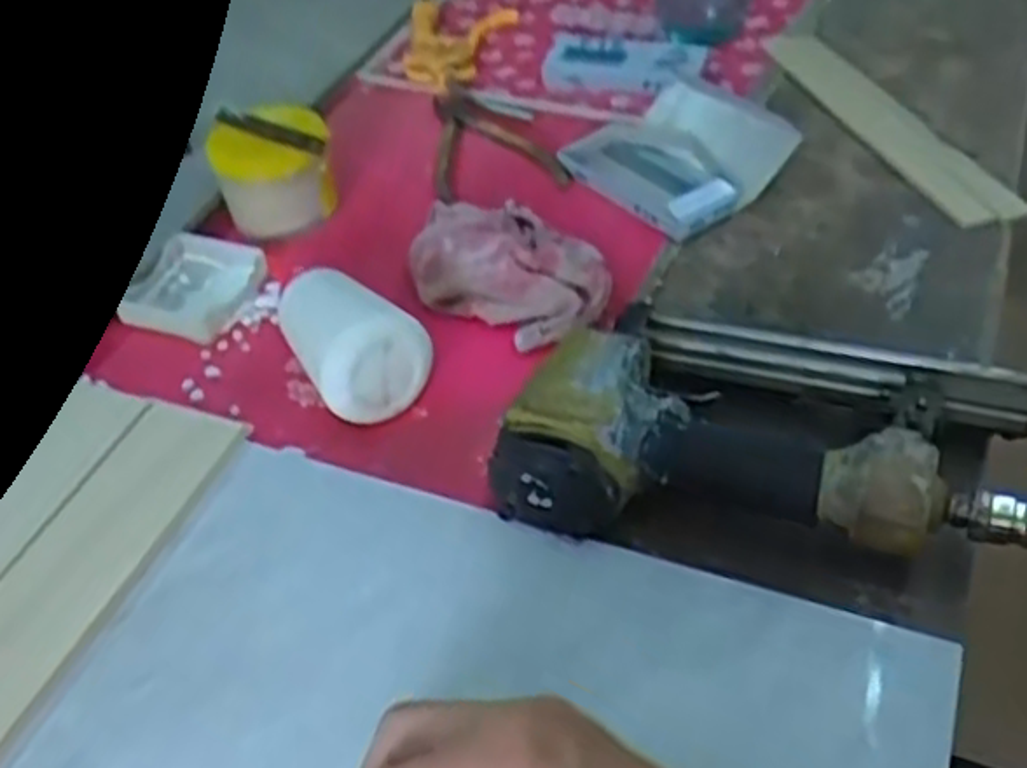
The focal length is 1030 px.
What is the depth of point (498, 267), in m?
0.62
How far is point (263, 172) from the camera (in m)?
0.67
